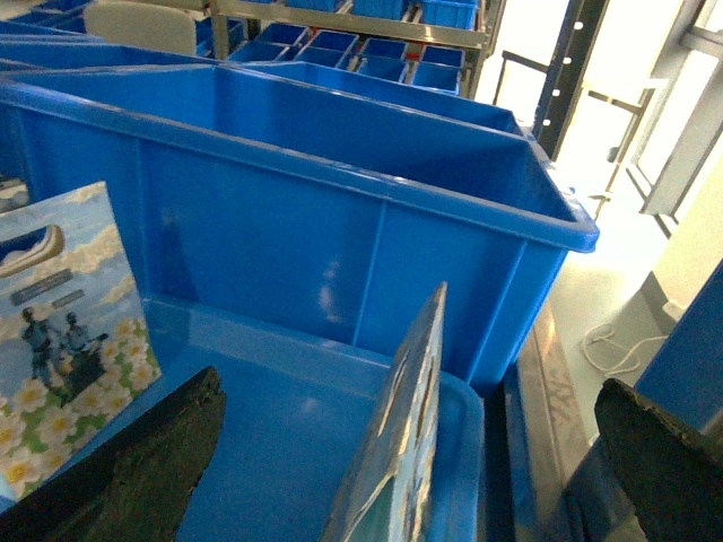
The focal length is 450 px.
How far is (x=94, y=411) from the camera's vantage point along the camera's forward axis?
0.296 meters

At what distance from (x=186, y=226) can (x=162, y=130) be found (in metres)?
0.077

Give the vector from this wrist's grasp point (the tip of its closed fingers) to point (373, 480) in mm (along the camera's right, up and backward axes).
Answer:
(-8, -36, -30)

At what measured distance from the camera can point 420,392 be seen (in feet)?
0.543

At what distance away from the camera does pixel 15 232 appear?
23.9cm

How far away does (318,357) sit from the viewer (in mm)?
373

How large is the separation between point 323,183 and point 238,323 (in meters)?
0.150

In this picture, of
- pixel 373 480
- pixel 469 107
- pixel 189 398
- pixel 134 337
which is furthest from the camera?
pixel 469 107

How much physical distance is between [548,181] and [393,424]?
32.1 centimetres

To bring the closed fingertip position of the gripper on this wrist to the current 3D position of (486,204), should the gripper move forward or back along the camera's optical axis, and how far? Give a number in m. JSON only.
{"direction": "forward", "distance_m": 0.200}

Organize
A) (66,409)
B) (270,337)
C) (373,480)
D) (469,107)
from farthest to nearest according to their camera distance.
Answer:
(469,107) > (270,337) > (66,409) > (373,480)

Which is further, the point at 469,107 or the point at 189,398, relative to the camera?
the point at 469,107

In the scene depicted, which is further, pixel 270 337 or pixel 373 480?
pixel 270 337

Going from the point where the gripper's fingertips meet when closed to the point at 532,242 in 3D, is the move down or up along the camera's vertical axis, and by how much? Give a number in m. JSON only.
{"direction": "up", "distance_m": 0.049}

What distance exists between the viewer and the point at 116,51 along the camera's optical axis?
902 millimetres

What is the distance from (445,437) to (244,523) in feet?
0.478

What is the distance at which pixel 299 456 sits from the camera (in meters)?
0.311

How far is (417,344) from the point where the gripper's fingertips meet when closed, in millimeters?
92

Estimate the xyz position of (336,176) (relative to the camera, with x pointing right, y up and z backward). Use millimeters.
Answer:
(-23, 71, -308)

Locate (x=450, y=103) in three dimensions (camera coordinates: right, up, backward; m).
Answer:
(0.154, 0.341, -0.865)

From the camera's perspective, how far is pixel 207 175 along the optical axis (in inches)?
13.17

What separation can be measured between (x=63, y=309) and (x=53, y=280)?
0.019 metres

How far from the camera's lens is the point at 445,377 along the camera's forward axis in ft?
1.168

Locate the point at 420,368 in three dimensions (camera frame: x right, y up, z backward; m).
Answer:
(0.019, -0.033, -0.167)

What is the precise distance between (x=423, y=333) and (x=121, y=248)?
227 mm

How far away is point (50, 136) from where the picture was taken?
0.352 m
